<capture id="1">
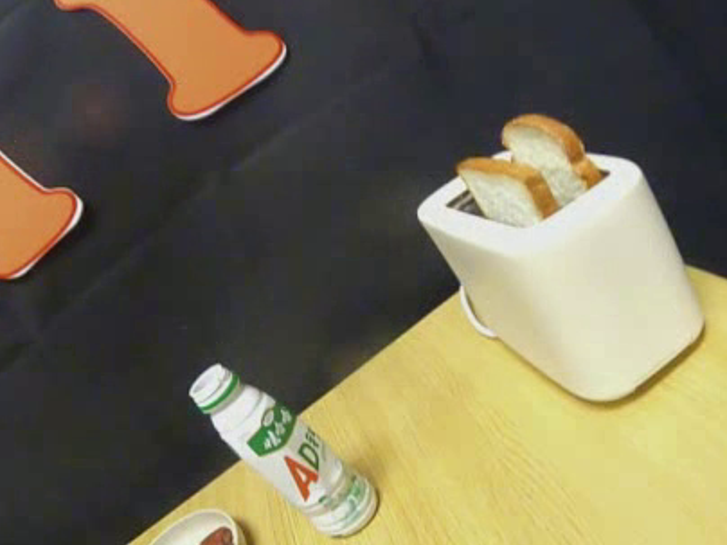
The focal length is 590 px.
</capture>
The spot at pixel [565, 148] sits 35.0 cm from the camera.
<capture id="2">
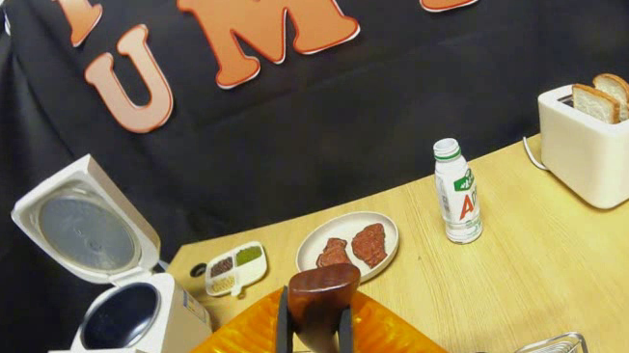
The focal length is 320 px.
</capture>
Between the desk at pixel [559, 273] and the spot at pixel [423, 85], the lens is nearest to the desk at pixel [559, 273].
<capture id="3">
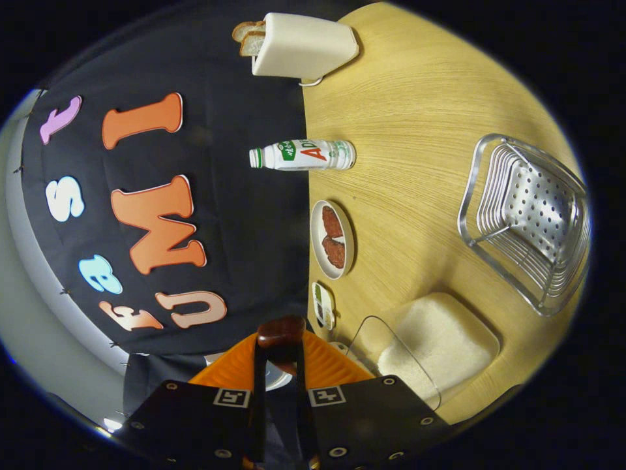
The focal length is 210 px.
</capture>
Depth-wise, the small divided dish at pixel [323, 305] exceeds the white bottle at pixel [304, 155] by 34.0 cm.
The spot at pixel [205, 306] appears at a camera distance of 82.9 cm.
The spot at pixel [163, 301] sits 72.6 cm from the camera.
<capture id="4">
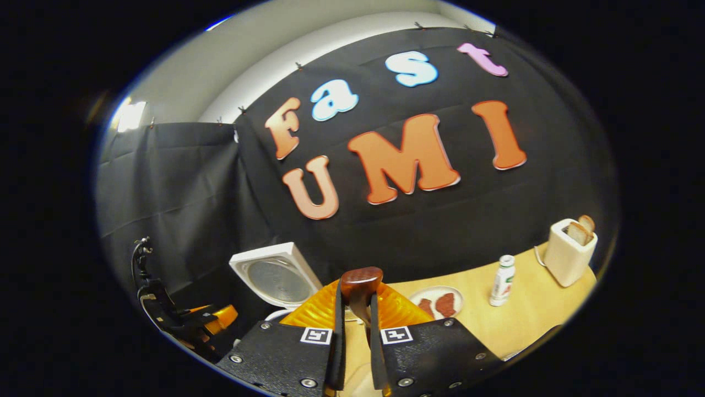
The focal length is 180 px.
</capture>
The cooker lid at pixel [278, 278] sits 41.5 cm from the camera.
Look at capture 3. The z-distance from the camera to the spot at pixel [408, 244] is 30.0 cm.
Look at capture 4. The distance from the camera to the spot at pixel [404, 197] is 65.7 cm.
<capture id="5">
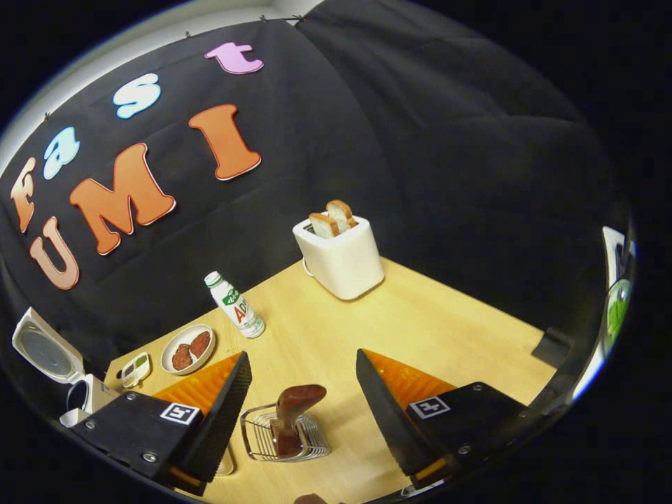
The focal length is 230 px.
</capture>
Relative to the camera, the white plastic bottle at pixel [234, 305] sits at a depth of 42.5 cm.
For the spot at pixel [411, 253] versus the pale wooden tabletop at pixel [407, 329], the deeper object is the spot at pixel [411, 253].
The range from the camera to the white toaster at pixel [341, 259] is 41.5 cm.
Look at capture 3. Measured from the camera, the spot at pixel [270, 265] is 84.9 cm away.
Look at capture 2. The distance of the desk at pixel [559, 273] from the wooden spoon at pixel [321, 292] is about 41.3 cm.
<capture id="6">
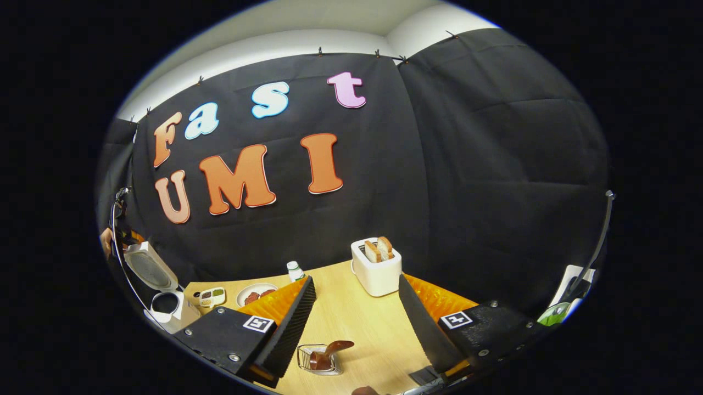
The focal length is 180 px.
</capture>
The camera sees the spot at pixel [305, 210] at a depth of 79.4 cm.
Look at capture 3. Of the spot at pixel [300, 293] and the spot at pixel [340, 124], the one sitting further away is the spot at pixel [300, 293].
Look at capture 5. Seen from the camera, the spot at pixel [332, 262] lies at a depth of 42.1 cm.
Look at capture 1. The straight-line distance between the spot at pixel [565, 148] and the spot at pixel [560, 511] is 27.3 cm.
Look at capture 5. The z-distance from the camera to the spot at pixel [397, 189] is 89.2 cm.
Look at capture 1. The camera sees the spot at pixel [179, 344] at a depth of 72.3 cm.
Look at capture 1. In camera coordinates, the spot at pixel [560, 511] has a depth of 34.7 cm.
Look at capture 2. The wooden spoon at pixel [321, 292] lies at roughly 11.3 cm from the camera.
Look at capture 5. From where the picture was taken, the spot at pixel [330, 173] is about 76.2 cm away.
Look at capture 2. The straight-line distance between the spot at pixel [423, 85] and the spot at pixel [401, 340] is 68.0 cm.
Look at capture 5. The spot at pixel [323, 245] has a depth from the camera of 40.4 cm.
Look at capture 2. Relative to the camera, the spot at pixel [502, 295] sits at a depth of 34.6 cm.
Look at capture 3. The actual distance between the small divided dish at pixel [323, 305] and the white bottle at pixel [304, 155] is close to 54.7 cm.
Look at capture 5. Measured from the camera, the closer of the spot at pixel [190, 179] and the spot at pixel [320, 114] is the spot at pixel [190, 179].
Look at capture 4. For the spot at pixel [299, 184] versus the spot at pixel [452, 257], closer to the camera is the spot at pixel [452, 257].
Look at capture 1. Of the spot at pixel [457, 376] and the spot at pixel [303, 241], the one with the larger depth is the spot at pixel [303, 241].
